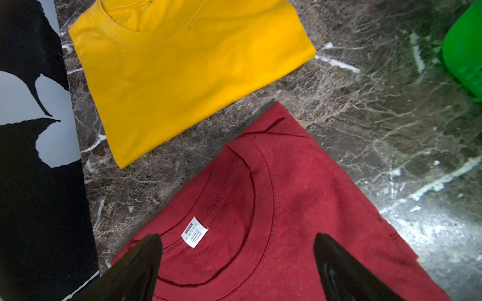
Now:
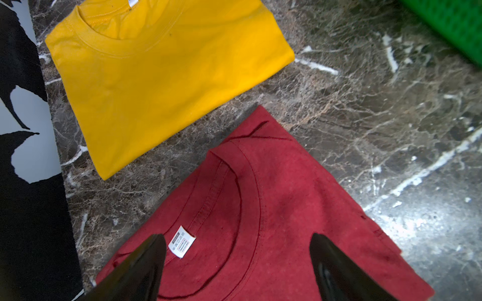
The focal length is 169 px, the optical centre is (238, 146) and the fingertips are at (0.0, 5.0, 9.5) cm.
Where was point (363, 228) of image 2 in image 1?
[379, 230]
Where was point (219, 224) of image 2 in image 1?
[231, 217]
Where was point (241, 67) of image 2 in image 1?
[260, 62]
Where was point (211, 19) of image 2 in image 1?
[231, 12]
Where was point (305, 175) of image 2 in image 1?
[321, 174]
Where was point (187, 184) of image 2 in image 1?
[202, 177]
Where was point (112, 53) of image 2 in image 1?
[132, 44]
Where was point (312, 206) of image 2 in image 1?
[327, 205]
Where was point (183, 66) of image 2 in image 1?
[201, 59]
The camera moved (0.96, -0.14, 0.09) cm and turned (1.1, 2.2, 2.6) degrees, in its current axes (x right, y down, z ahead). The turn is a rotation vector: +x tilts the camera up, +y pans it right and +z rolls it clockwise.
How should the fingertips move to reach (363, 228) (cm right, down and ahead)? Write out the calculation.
Same point in image 1: (379, 230)
Lens distortion: small
Without the rotation = (379, 230) rotated by (-1.1, -2.2, -2.6) degrees = (373, 225)
Disparity in x = 373 - 363 = 10 px
Pixels from centre = 373 - 238 = 135 px
Depth = (focal length · move right - pixels from centre · move ahead) / disparity = (169 · 0.96 - 135 · 0.09) / 10 = (162.24 - 12.15) / 10 = 150.09 / 10 = 15.0 cm
Right of the camera ≈ 11.1 cm
Down from the camera ≈ 6.8 cm
Offset = (right, down, depth) - fingertips = (11.1, 6.8, 15.0) - (0.0, 5.0, 9.5) = (11.1, 1.8, 5.5) cm
If I closed now, would that point be between the fingertips? no
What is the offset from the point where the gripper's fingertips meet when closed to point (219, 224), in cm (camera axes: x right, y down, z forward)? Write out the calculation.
Same point in image 1: (231, 217)
Lens distortion: small
Without the rotation = (231, 217) rotated by (-1.1, -2.2, -2.6) degrees = (228, 221)
Disparity in x = 228 - 219 = 9 px, too small to triangulate
Depth by eye ≈ 17.5 cm
Right of the camera ≈ -2.0 cm
Down from the camera ≈ 7.5 cm
Offset = (right, down, depth) - fingertips = (-2.0, 7.5, 17.5) - (0.0, 5.0, 9.5) = (-2.0, 2.5, 8.0) cm
If I closed now, would that point be between the fingertips? no
